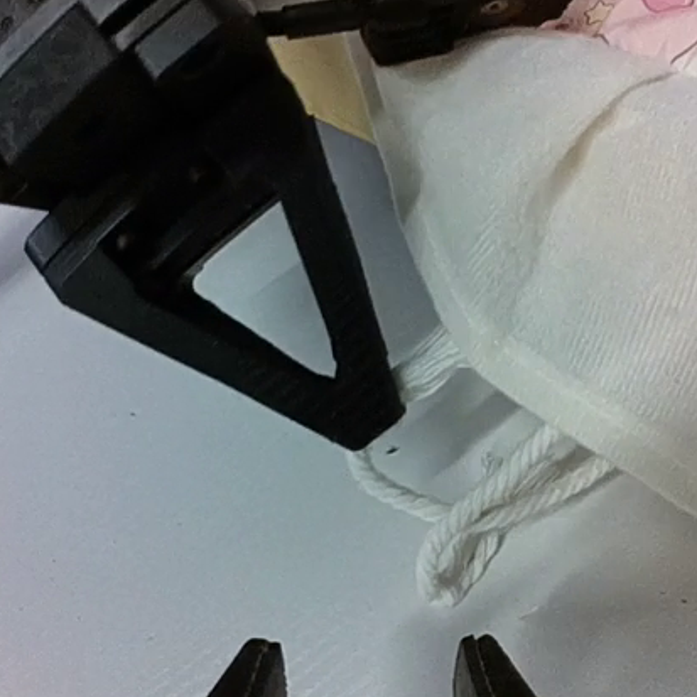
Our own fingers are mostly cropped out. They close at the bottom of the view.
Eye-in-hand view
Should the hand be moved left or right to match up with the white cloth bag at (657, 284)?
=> Right
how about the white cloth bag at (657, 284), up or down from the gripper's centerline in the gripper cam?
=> Up
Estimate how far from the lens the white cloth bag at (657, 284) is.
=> 87 millimetres
